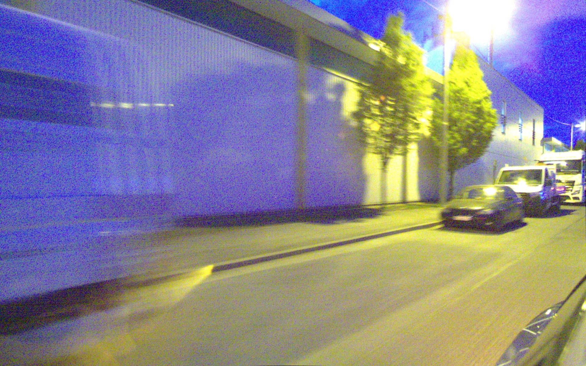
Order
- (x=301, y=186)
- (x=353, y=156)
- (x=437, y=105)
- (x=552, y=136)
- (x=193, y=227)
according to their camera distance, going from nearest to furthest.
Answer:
(x=193, y=227) → (x=301, y=186) → (x=353, y=156) → (x=437, y=105) → (x=552, y=136)

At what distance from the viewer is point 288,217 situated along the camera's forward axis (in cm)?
1052

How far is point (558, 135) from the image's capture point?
41.8 m

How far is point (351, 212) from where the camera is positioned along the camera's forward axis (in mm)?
12547

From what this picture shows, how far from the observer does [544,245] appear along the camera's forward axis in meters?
7.25

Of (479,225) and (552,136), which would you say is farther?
(552,136)

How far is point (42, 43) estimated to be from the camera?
6.62 ft

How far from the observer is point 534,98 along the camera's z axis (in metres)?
37.9

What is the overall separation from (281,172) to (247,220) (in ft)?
9.14

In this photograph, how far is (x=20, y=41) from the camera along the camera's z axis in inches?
76.3

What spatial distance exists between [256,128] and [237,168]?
62.9 inches

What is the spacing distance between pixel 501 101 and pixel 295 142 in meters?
27.0

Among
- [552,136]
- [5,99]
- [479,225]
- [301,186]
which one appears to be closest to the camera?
[5,99]

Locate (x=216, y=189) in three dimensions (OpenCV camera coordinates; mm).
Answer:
(-2324, 319, 9762)

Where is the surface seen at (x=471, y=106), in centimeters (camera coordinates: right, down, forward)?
(1023, -394, 1697)

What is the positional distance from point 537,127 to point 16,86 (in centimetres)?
5082

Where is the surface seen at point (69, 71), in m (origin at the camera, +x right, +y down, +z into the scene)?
(-1.52, -0.72, 2.09)

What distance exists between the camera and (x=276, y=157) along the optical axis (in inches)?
448

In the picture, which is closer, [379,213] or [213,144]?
[213,144]

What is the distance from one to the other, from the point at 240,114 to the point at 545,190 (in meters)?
13.5

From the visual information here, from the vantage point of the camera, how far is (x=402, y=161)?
17.2 m

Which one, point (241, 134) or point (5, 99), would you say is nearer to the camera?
point (5, 99)

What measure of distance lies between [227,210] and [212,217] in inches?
21.6
